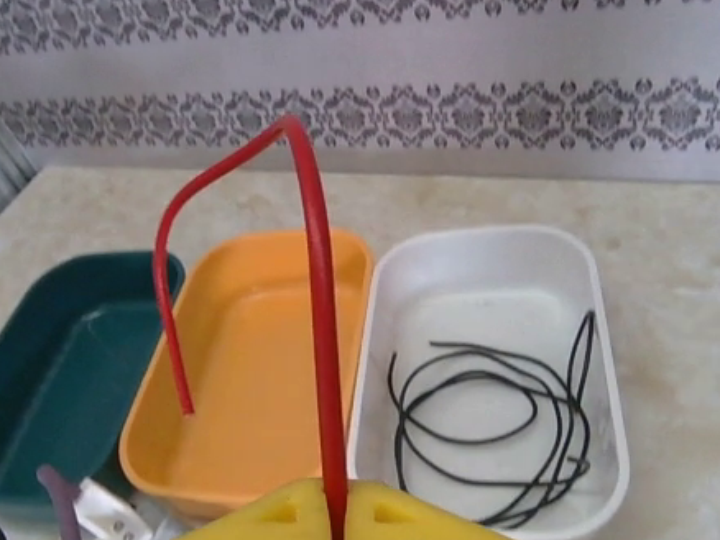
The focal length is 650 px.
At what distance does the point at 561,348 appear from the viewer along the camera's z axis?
0.496 metres

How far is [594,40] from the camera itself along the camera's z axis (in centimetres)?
52.9

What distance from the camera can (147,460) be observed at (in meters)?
0.457

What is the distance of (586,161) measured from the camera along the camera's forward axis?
61.3 centimetres

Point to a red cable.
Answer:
(314, 299)

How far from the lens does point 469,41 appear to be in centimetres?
56.2

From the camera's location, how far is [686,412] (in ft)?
1.461

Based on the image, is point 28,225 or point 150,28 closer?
point 150,28

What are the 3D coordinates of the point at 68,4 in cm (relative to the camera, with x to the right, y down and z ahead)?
(-30.6, -27.9, 65.9)

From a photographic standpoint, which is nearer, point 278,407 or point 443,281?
point 278,407

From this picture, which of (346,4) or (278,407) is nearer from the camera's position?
(278,407)

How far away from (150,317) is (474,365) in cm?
31.2

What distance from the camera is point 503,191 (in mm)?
639

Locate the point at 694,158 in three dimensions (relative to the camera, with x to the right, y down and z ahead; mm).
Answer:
(292, -98, 577)

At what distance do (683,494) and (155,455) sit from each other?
0.359 metres

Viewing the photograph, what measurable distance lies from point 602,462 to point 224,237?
1.401ft

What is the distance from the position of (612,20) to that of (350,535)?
1.746 ft

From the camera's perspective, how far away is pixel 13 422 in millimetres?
546
